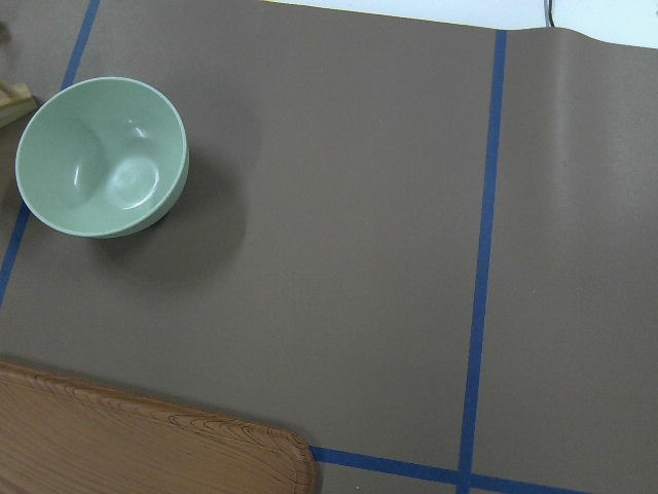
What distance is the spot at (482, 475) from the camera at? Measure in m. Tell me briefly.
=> The spot at (482, 475) lies at roughly 0.361 m from the camera.
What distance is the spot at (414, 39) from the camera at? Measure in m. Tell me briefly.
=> The spot at (414, 39) lies at roughly 0.457 m from the camera.
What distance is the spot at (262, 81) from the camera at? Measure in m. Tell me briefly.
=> The spot at (262, 81) lies at roughly 0.449 m from the camera.
